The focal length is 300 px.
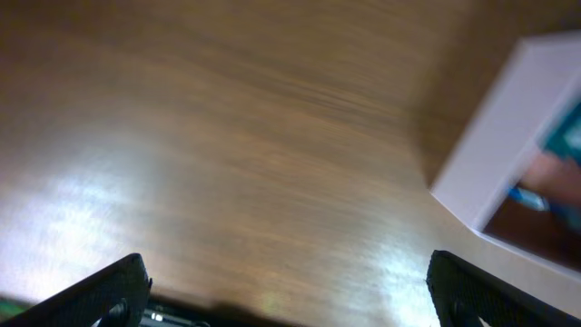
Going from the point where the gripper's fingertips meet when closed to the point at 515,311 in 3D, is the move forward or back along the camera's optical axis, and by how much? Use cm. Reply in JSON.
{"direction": "back", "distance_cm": 3.4}

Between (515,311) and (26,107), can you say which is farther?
(26,107)

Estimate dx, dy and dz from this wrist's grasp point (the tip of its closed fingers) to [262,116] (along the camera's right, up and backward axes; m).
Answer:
(-0.032, 0.088, -0.241)

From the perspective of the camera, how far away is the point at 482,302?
7.0 cm

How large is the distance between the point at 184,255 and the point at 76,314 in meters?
0.356

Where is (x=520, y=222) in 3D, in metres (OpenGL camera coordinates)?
(0.293, -0.075, -0.373)

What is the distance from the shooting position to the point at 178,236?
1.266ft

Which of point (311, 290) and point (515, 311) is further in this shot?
point (311, 290)

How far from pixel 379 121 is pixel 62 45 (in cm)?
35.9

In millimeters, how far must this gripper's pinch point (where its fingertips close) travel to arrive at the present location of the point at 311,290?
347

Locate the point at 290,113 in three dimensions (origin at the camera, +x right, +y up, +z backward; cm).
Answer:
(-0.1, 5.8, -33.5)

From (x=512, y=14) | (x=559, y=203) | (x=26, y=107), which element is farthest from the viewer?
(x=559, y=203)

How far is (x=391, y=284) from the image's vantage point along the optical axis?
1.337 feet

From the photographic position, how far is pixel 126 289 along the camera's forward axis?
0.084 m

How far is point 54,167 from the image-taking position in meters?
0.358

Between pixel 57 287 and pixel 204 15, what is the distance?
422 mm

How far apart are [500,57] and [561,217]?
224 millimetres

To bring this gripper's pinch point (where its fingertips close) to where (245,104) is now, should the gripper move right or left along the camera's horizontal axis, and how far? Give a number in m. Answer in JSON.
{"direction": "left", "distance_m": 0.051}

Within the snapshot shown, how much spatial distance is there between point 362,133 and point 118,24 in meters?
0.290

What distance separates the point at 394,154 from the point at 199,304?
339 mm

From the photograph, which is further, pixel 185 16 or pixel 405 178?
pixel 405 178

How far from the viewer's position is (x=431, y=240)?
385 mm

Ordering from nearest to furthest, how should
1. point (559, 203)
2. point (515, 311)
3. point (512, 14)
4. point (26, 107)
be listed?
point (515, 311) → point (512, 14) → point (26, 107) → point (559, 203)

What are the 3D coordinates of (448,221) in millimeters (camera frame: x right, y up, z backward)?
(200, -73, -376)

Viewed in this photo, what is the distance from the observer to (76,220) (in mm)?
380

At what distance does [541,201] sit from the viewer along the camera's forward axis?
0.363 meters

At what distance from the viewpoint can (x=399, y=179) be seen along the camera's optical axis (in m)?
0.359
